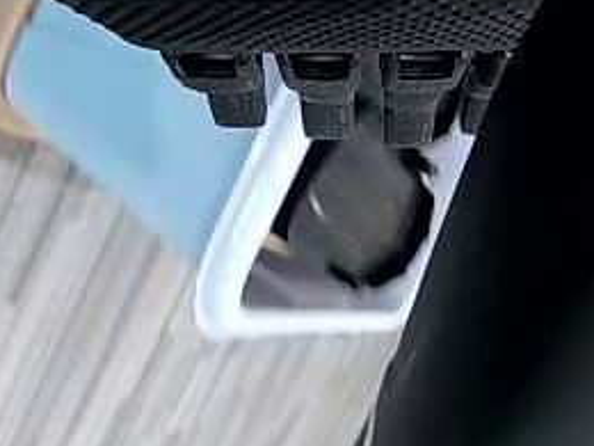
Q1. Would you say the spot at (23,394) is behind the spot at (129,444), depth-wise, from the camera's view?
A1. No

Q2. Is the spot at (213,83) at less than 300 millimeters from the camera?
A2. Yes

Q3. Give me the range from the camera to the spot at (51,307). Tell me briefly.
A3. Depth: 1056 millimeters.

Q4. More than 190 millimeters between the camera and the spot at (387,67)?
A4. No

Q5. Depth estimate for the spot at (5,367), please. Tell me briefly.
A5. Roughly 1047 millimeters from the viewpoint.

